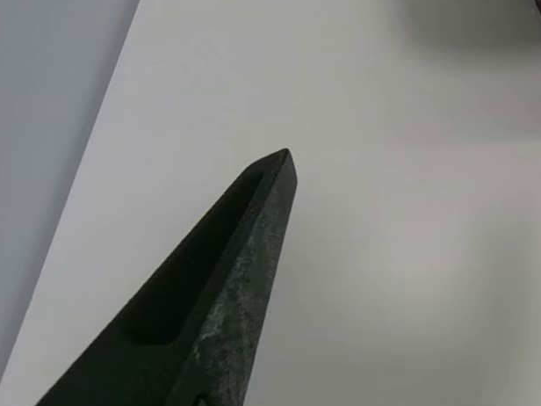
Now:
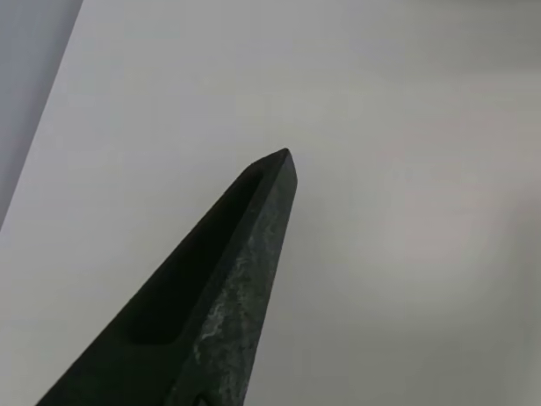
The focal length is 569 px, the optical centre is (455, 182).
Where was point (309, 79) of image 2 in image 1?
[326, 145]
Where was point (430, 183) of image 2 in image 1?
[441, 246]
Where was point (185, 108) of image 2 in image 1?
[209, 173]
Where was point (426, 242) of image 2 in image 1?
[438, 303]
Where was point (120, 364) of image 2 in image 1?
on the gripper
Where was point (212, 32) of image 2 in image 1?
[234, 100]
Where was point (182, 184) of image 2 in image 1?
hidden
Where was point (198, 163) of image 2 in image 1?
hidden
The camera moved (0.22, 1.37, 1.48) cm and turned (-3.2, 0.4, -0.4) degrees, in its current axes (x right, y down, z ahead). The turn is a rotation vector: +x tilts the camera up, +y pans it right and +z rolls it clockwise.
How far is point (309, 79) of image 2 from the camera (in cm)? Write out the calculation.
In image 1: (326, 145)
Lens distortion: small
With the camera's turn undone = (326, 145) rotated by (3.2, -0.4, 0.4) degrees = (321, 112)
Parallax in y = 112 - 79 = 33 px
Pixels from centre = 112 - 182 = -70 px
Depth = (focal length * move down - pixels from centre * move ahead) / parallax = (569 * 1.37 - (-70) * 1.48) / 33 = (779.53 - (-103.6)) / 33 = 883.13 / 33 = 26.8 cm
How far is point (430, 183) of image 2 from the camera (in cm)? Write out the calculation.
In image 1: (441, 246)
Lens distortion: small
With the camera's turn undone = (441, 246) rotated by (3.2, -0.4, 0.4) degrees = (437, 214)
Parallax in y = 214 - 183 = 31 px
Pixels from centre = 214 - 182 = 32 px
Depth = (focal length * move down - pixels from centre * move ahead) / parallax = (569 * 1.37 - 32 * 1.48) / 31 = (779.53 - 47.36) / 31 = 732.17 / 31 = 23.6 cm
